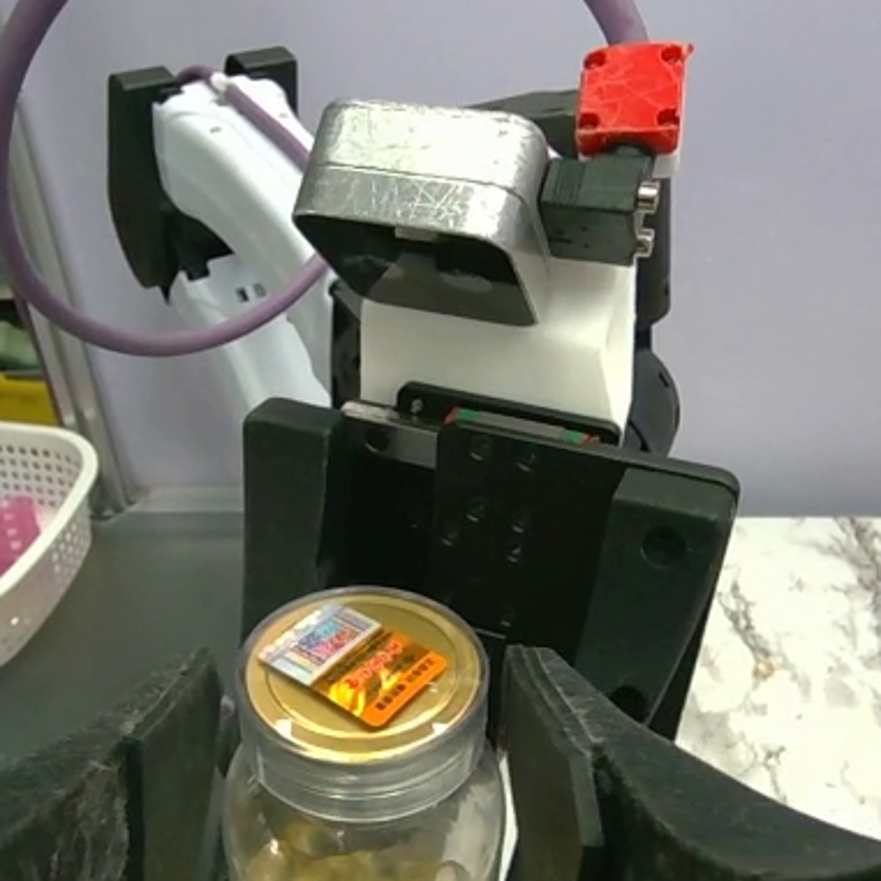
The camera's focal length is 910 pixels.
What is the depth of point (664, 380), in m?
0.28
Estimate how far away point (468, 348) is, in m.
0.20
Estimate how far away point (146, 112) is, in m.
0.43
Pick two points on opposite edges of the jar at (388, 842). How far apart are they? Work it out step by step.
Physical size ≈ 4.7 cm
Edge pixels: (225, 842), (500, 842)
Apparent size = 500 - 225 = 275 px
